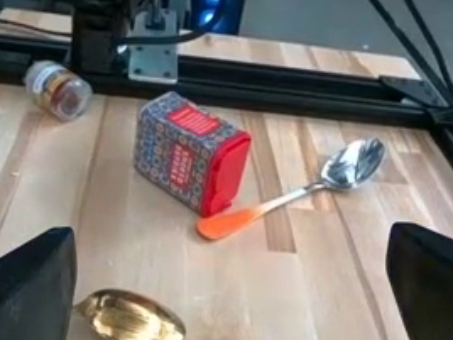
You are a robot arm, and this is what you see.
How long does the small jar seen at (58, 90) measure from end to end?
=> Around 7 cm long.
In this image, is the small jar seen at (58, 90) narrower than 10 cm? Write 1 for yes and 0 for no.
=> 1
Checking: how far is the orange-handled spoon seen at (352, 166) from my camera right now?
=> It's 48 cm away.
